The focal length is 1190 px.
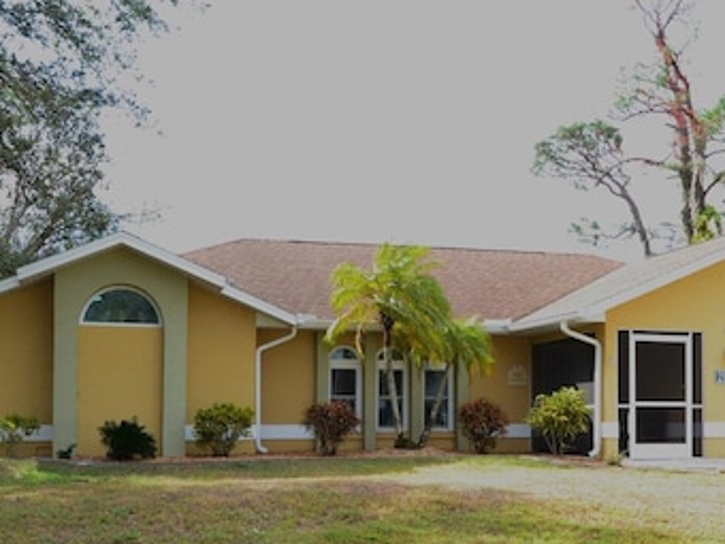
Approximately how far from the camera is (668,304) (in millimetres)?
20246

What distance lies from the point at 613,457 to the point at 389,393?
491 cm

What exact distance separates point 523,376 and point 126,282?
803 centimetres

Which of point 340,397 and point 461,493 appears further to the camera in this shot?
point 340,397

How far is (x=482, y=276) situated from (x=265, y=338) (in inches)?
247

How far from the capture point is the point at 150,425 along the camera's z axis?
67.3ft

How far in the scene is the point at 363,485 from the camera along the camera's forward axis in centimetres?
1338

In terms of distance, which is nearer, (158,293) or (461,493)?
(461,493)

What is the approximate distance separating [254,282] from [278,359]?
8.50 feet

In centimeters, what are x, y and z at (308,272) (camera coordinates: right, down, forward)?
(-115, 0, 2546)

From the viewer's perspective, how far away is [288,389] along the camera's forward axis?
22245 mm

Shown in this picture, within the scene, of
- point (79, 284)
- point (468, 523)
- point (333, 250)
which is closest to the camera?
point (468, 523)

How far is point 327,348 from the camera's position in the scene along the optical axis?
2243cm

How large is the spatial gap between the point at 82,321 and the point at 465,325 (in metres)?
6.57

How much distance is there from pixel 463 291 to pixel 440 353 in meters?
4.56

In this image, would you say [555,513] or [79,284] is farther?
[79,284]

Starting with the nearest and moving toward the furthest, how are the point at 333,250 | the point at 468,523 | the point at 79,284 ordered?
the point at 468,523 → the point at 79,284 → the point at 333,250

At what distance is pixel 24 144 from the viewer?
1827cm

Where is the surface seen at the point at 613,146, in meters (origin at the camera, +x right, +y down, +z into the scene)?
(9.36, -4.71, 43.73)

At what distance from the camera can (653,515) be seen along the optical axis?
11.7m

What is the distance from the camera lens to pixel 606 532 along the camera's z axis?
10.9 meters

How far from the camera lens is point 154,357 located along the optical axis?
20.6 meters

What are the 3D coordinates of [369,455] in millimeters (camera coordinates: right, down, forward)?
(133, 3114, 20209)
